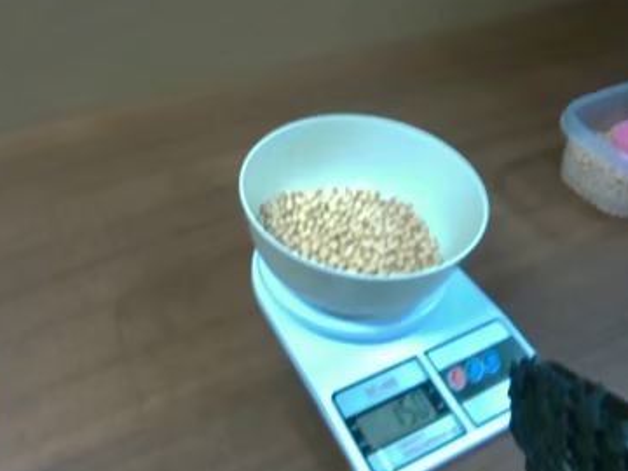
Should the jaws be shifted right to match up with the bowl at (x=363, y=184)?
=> yes
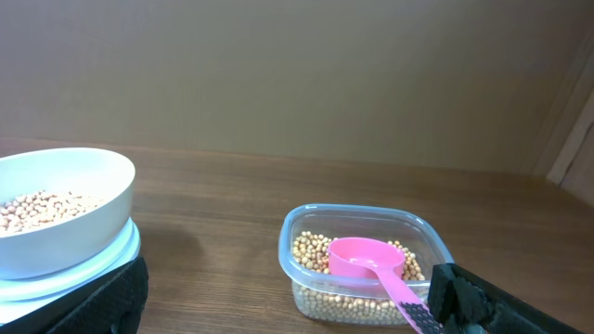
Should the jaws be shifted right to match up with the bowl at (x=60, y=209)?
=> no
